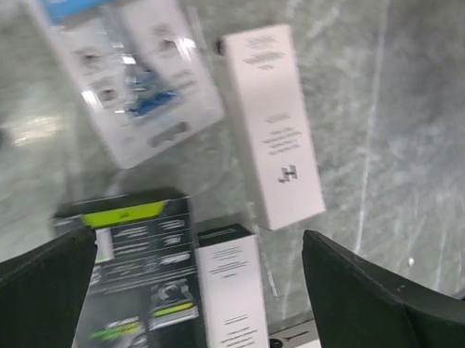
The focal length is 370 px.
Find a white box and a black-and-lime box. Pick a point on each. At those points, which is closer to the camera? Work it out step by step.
White box: at (268, 117), depth ~ 30.0 cm
Black-and-lime box: at (142, 342), depth ~ 26.9 cm
Comparison: 26.9 < 30.0
Closer to the camera: black-and-lime box
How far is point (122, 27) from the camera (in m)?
0.287
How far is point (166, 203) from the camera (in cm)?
26.1
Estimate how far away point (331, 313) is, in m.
0.112
